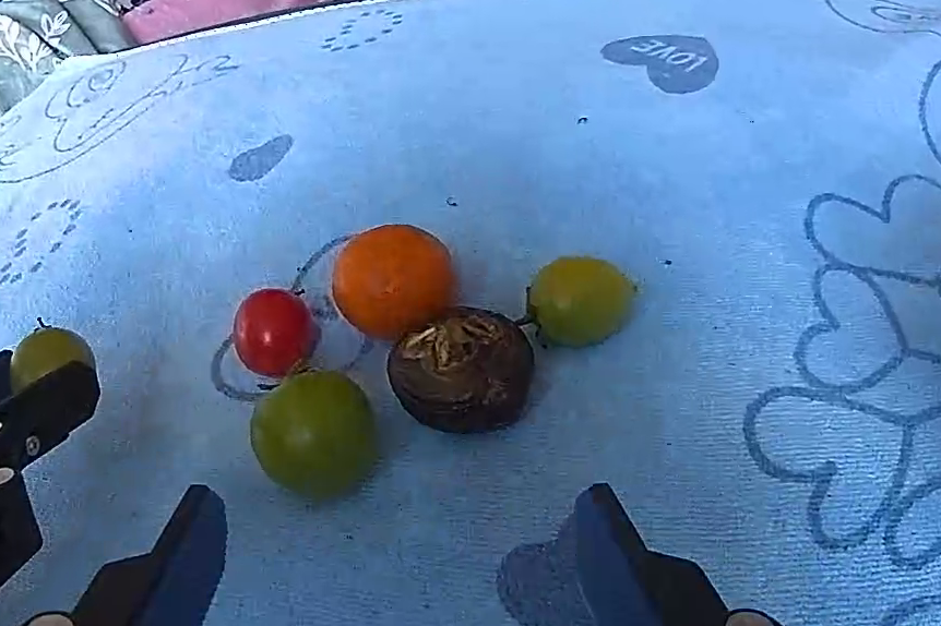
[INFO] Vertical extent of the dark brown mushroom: 2.4 centimeters.
